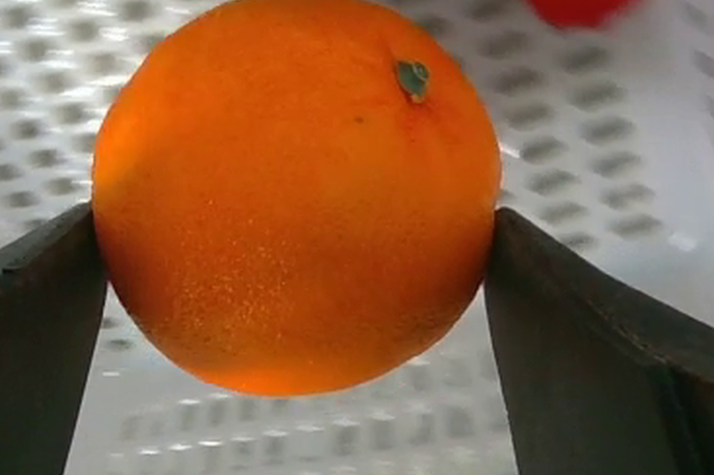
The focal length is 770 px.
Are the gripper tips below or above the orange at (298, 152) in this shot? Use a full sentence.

The gripper tips appear below the orange at (298, 152) in the shot.

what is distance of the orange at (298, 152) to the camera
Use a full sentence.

The orange at (298, 152) has a depth from the camera of 0.12 m.

